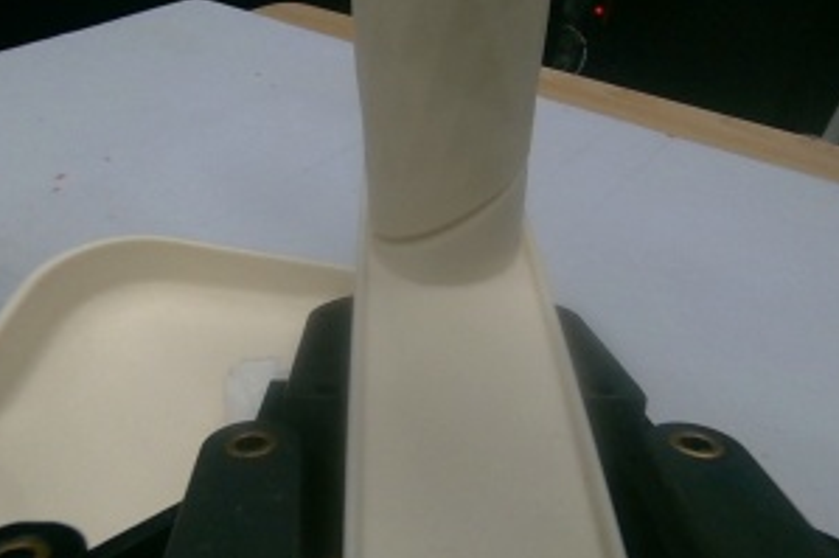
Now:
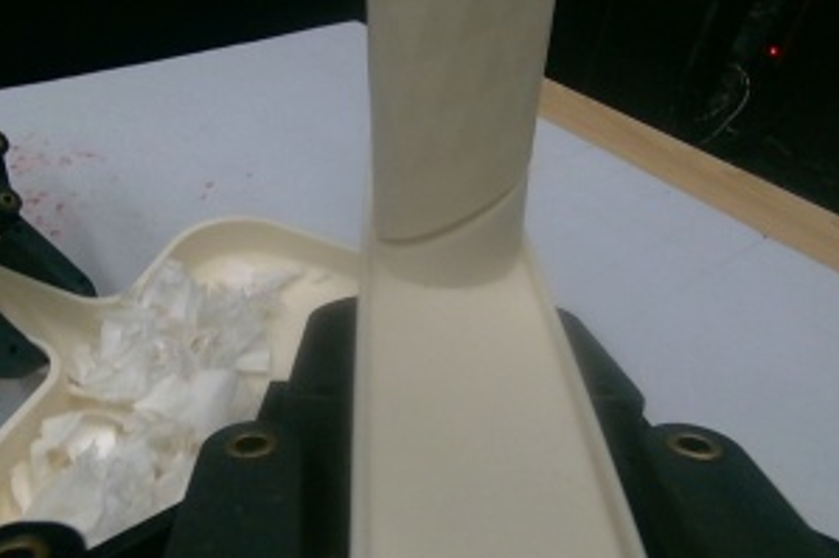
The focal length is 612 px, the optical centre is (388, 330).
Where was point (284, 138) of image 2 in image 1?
[143, 117]
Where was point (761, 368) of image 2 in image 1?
[713, 256]
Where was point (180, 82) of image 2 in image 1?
[4, 77]
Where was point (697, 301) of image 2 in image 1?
[629, 205]
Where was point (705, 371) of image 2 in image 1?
[661, 269]
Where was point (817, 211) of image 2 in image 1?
[705, 114]
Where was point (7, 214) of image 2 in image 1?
moved
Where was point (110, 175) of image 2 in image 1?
out of view
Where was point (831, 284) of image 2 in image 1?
[747, 169]
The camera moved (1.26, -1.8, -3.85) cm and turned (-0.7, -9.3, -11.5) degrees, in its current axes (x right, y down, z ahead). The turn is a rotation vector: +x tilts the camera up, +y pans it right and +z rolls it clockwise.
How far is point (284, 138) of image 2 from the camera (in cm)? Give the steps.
Match in image 1: (143, 117)
Lens distortion: small
Without the rotation = (143, 117) rotated by (0.7, 9.3, 11.5) degrees = (296, 85)
Disparity in y = 85 − 138 = -53 px
Pixels from centre = 85 − 330 = -245 px
Depth = (focal length × move down − pixels from centre × move ahead) ÷ disparity = (612 × (-1.8) − (-245) × (-3.85)) ÷ (-53) = (-1101.6 − 943.25) ÷ (-53) = -2044.85 ÷ (-53) = 38.6 cm
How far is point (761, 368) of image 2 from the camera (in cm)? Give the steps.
Match in image 1: (713, 256)
Lens distortion: small
Without the rotation = (713, 256) rotated by (0.7, 9.3, 11.5) degrees = (864, 324)
Disparity in x = 864 − 761 = 103 px
Pixels from centre = 864 − 388 = 476 px
Depth = (focal length × move right − pixels from centre × move ahead) ÷ disparity = (612 × 1.26 − 476 × (-3.85)) ÷ 103 = (771.12 − (-1832.6)) ÷ 103 = 2603.72 ÷ 103 = 25.3 cm
